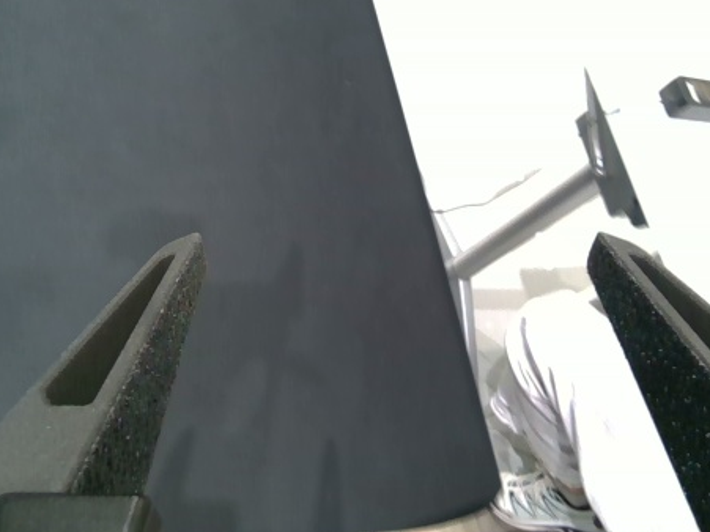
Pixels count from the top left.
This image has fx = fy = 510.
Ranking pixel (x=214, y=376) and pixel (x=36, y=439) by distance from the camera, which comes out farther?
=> Pixel (x=214, y=376), I'd say.
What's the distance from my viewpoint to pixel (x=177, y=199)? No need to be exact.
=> Pixel (x=177, y=199) sits about 391 mm away.
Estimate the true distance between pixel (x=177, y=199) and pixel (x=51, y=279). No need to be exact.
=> They're about 104 mm apart.
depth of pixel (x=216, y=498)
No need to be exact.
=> It's roughly 328 mm from the lens.
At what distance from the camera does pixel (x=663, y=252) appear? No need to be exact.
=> Roughly 589 mm from the viewpoint.
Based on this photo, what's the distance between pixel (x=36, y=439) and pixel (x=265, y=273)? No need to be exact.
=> Around 326 mm, point to point.
